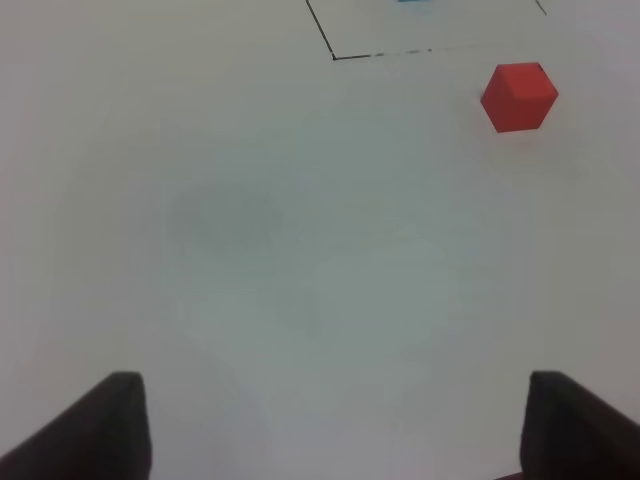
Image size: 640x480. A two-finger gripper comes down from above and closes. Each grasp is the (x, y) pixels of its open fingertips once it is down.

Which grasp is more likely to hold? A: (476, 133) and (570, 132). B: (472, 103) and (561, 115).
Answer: B

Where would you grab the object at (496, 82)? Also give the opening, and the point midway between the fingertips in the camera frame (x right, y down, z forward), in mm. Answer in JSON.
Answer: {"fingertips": [[473, 86], [555, 122]], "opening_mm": 80, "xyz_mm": [183, -106, 464]}

